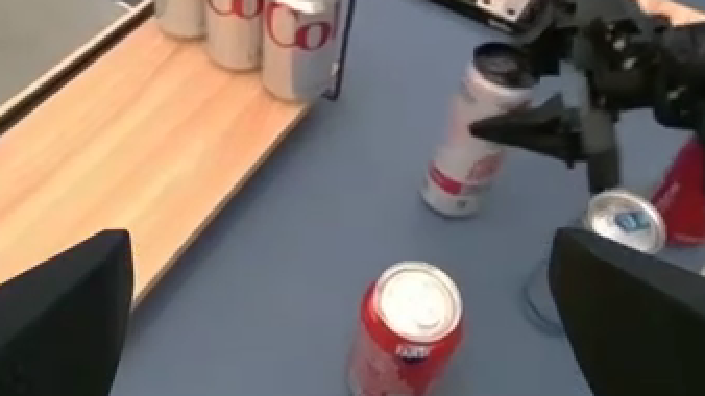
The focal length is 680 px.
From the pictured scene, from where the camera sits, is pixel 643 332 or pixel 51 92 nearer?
pixel 643 332

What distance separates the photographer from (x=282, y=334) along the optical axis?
0.546 m

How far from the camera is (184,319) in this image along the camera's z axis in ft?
1.773

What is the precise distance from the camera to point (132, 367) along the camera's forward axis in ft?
1.680

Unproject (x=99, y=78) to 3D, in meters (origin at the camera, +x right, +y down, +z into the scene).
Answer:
(-0.245, -0.115, 0.624)

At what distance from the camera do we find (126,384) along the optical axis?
50.4cm

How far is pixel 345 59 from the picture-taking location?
0.707 m

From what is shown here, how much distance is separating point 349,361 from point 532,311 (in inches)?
6.37

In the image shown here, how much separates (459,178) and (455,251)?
67 millimetres

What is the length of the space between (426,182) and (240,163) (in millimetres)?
172

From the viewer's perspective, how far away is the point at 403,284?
0.446 meters

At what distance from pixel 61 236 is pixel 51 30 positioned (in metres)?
1.666

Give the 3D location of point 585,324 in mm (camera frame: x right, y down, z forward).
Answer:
(33, 18, 102)

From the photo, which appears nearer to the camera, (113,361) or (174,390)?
(113,361)

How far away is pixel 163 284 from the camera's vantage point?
1.819ft

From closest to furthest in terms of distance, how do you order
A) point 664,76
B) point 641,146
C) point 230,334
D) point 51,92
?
point 664,76, point 230,334, point 51,92, point 641,146

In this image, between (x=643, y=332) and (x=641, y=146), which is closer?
(x=643, y=332)

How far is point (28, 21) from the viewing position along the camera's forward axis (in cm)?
194.7

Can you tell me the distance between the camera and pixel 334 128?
68.4cm

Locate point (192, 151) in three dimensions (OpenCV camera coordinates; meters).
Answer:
(-0.142, -0.042, 0.588)

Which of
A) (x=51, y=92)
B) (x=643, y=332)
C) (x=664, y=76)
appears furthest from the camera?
(x=51, y=92)

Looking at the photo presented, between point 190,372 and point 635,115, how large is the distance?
540mm

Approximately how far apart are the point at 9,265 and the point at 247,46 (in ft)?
0.928
